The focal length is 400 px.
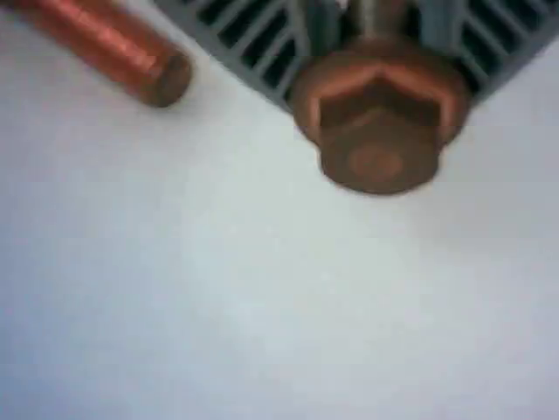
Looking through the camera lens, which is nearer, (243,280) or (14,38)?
(14,38)

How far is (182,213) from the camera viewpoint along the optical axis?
130 mm

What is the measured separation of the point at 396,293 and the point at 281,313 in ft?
0.143

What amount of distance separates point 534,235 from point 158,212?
12.9cm

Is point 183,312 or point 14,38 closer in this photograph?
point 14,38

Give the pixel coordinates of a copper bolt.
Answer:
(377, 122)

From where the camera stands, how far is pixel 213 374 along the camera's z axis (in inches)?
6.58

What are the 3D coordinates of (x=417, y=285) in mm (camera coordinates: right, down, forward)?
(54, 30, 148)

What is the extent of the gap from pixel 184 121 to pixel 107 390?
125 mm

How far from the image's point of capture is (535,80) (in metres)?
0.113

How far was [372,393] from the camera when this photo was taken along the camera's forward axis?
0.576 ft

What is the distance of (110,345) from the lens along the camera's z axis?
158 millimetres

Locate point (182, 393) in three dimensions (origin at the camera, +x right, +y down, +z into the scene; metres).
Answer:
(-0.038, 0.081, 0.172)

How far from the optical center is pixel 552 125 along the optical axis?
11.9 centimetres

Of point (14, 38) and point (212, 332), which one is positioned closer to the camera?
point (14, 38)

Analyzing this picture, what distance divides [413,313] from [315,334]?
3.9 cm

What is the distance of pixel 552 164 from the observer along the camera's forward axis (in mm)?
126

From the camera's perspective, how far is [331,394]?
175 millimetres
